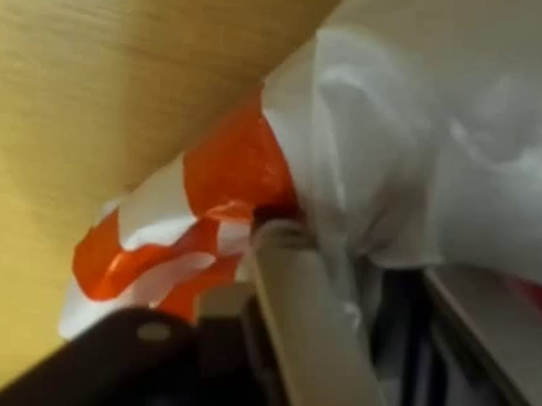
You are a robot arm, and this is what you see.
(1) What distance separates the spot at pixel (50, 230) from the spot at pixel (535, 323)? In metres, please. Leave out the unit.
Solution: 0.220
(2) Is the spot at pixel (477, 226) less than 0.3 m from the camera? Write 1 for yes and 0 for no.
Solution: 1
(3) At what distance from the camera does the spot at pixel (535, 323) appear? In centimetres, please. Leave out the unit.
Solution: 13.3
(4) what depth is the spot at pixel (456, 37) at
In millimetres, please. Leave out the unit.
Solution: 140
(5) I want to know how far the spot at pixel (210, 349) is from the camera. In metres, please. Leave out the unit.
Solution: 0.125
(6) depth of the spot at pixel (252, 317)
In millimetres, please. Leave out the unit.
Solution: 130
